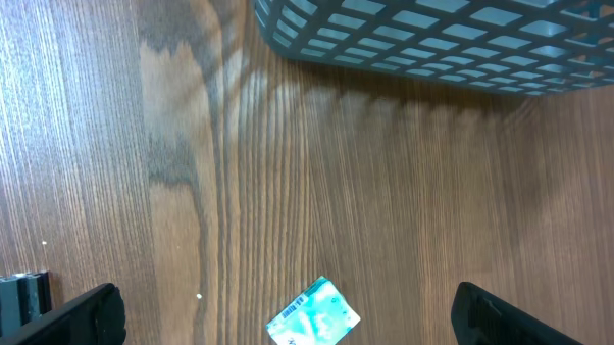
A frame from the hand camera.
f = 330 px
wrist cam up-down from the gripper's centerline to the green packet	down 0.176m
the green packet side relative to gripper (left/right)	right
